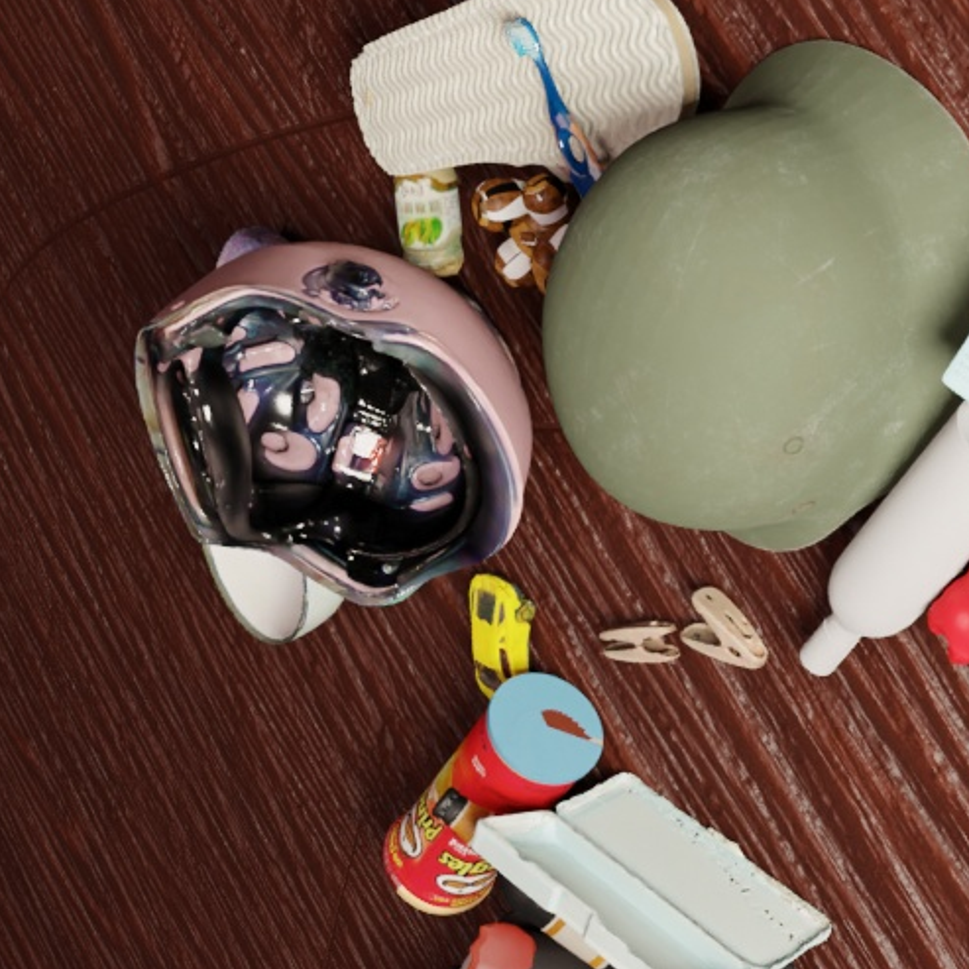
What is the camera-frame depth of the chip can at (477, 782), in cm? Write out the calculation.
Edge pixels: (577, 688), (411, 907)
True size across the line of sight ≈ 19.2 cm
Size in the image = √((577 − 411)² + (907 − 688)²) = 275 px
Focal length ≈ 1800 px
Distance from the camera = focal length × true size / size in the image = 1800 × 19.2 / 275 = 125.7 cm
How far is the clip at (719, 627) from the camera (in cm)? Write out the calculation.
Edge pixels: (684, 626), (766, 663)
True size across the line of sight ≈ 5.3 cm
Size in the image = √((766 − 684)² + (663 − 626)²) = 90 px
Distance from the camera = focal length × true size / size in the image = 1800 × 5.3 / 90 = 106.0 cm
